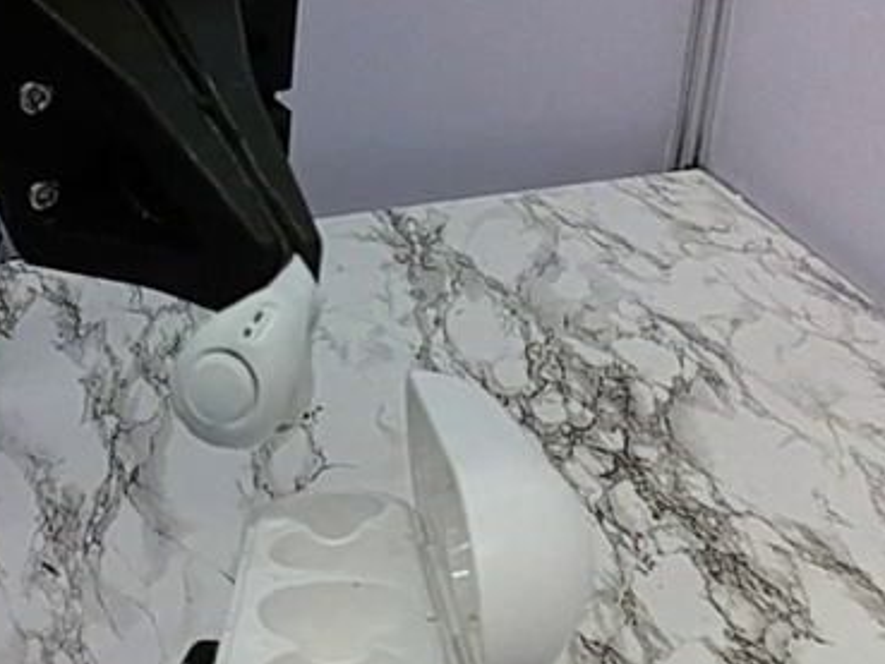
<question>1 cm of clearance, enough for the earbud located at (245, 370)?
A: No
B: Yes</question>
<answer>A</answer>
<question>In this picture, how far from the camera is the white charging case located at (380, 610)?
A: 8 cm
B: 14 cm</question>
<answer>A</answer>
